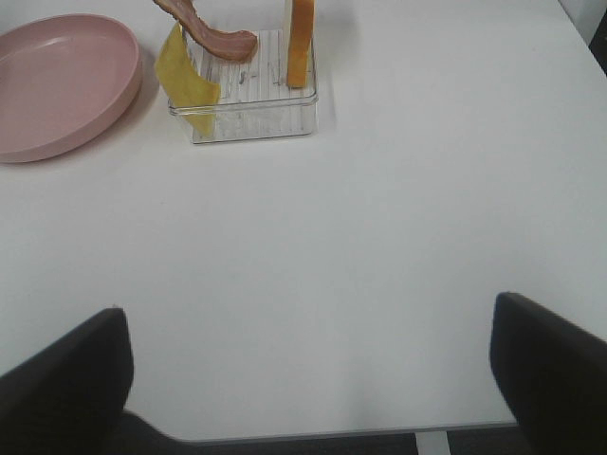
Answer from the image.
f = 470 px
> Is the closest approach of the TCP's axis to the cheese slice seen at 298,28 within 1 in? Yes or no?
No
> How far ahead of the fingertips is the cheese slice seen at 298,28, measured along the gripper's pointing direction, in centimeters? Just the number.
36
